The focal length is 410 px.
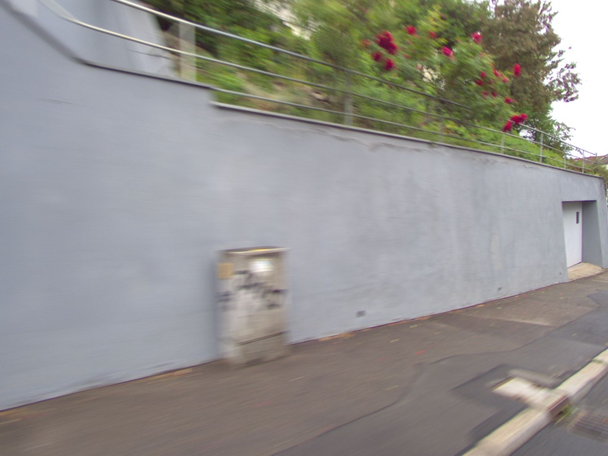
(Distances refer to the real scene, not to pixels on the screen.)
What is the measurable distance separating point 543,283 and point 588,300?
1.62m

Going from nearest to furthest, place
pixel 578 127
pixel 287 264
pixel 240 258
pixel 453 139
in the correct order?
pixel 240 258
pixel 287 264
pixel 453 139
pixel 578 127

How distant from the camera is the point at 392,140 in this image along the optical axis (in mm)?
6086

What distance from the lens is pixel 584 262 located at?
46.7 feet

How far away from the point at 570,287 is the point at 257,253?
8.69 metres

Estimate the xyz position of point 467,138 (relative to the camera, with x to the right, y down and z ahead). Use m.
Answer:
(3.37, -1.77, 8.24)

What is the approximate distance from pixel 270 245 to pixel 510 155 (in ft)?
21.5

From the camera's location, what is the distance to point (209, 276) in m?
4.10

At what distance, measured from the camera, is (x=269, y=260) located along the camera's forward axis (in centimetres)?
408

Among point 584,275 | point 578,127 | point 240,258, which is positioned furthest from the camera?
point 578,127

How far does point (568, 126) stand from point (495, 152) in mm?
10549

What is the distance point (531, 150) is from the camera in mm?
10512

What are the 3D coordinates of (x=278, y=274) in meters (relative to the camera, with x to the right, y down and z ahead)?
(-0.26, 0.46, 4.16)

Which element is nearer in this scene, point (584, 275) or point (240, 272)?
point (240, 272)

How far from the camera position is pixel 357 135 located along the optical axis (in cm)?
558

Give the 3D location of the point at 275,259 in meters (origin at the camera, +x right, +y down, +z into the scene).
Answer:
(-0.30, 0.30, 4.12)

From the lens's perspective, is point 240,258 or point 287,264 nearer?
point 240,258

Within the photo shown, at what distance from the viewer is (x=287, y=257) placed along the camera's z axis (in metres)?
4.69

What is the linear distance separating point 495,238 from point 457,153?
1.95 meters

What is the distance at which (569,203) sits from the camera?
1323cm

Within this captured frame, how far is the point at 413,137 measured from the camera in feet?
21.2

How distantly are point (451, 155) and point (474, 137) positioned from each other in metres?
2.49

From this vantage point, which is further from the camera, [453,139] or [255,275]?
[453,139]
